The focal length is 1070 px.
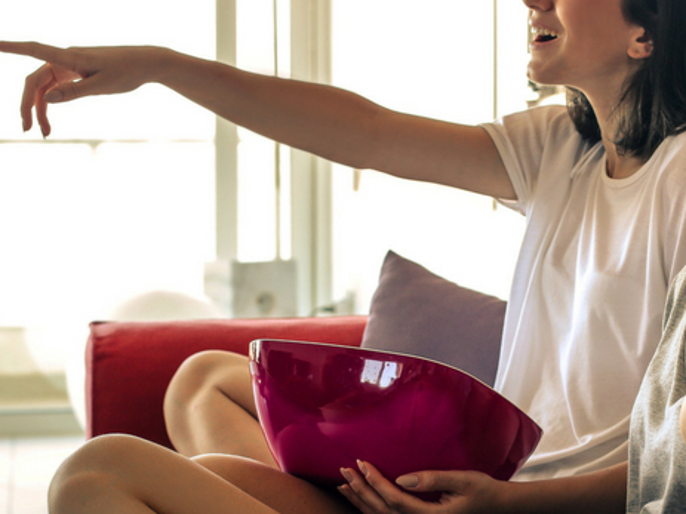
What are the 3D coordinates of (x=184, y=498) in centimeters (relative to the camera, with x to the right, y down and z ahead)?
(-14, 21, 96)

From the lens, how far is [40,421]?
367 centimetres

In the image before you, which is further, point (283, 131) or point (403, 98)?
point (403, 98)

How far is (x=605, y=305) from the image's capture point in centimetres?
119

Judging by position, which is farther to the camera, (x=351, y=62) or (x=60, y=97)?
(x=351, y=62)

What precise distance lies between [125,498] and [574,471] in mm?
486

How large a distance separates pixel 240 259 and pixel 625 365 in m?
2.76

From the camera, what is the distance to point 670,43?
4.02ft

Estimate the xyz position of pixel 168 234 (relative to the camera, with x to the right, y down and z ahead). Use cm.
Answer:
(-61, -8, 380)

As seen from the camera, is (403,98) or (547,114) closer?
(547,114)

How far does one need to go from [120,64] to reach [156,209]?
2.49 metres

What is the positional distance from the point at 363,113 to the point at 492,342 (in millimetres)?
389

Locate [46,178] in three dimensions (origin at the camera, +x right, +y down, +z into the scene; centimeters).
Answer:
(-102, -27, 374)

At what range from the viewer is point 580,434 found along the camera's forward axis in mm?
1181

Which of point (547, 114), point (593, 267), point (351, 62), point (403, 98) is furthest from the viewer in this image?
point (351, 62)

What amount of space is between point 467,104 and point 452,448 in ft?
4.74

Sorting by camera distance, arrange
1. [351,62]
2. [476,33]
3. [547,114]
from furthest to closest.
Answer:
1. [351,62]
2. [476,33]
3. [547,114]

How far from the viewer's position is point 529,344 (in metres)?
1.32

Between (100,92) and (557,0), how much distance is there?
1.91 feet

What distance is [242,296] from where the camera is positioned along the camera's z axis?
356 centimetres

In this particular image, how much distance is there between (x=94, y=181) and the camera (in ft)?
12.3

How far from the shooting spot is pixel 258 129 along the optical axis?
1427 mm

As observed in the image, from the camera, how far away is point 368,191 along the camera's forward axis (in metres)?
3.10
